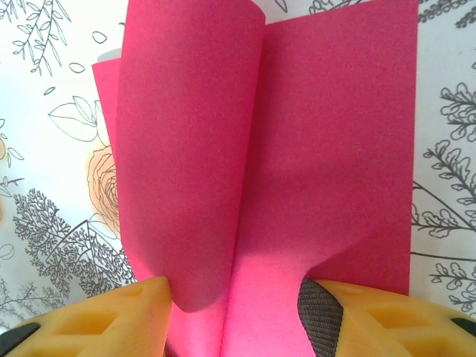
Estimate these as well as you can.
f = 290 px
Prompt: TCP to the paper at <335, 98>, side/vertical/depth components in centimeters?
Response: 2.2 cm to the right, 6.0 cm up, 0.2 cm forward

